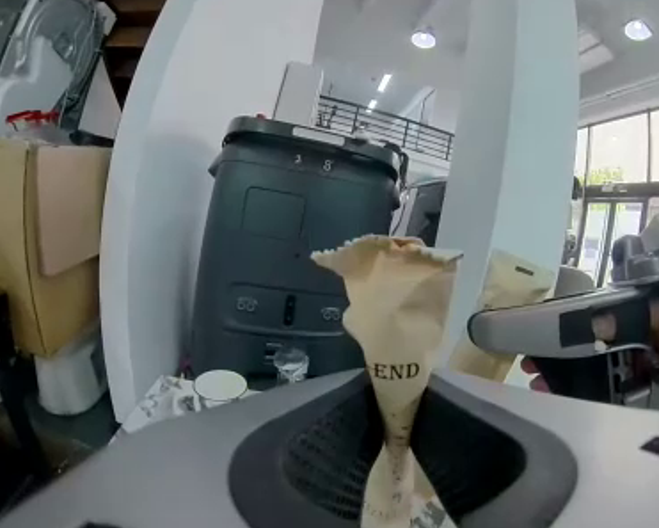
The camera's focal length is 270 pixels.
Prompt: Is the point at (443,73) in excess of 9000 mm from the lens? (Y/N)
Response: N

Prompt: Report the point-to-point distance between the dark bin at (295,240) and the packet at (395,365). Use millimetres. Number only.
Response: 652

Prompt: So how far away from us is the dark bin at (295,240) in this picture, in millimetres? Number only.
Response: 719

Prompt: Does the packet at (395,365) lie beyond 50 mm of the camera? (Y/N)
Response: Y

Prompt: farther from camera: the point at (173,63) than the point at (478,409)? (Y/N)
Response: Y

